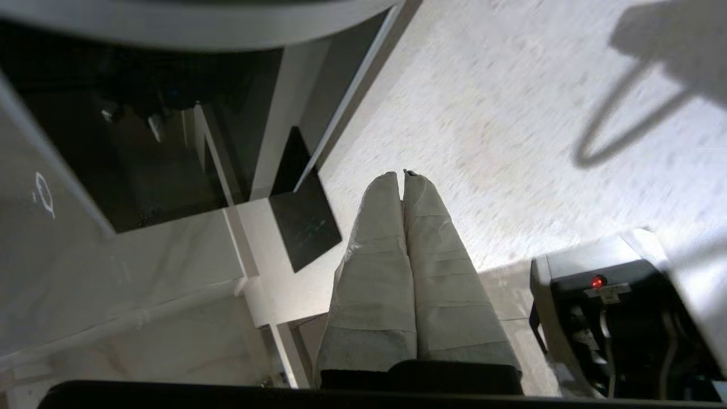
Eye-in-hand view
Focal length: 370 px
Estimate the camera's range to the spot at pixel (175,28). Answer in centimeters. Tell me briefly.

Approximately 19.4 cm.

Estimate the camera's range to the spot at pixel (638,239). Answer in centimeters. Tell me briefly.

Approximately 18.7 cm.

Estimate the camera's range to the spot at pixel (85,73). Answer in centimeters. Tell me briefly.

Approximately 22.8 cm.

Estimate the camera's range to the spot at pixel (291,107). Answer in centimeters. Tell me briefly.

Approximately 35.3 cm.

